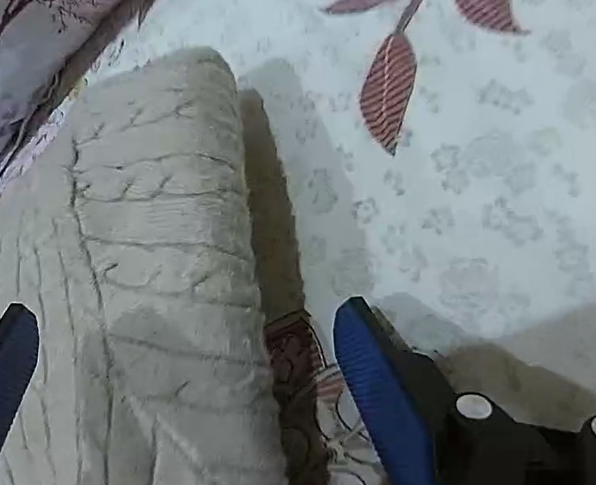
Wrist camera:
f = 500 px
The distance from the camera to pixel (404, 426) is 8.9 cm.
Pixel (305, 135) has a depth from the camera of 16.3 cm.
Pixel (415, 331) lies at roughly 13.0 cm from the camera.
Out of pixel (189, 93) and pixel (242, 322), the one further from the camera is pixel (189, 93).
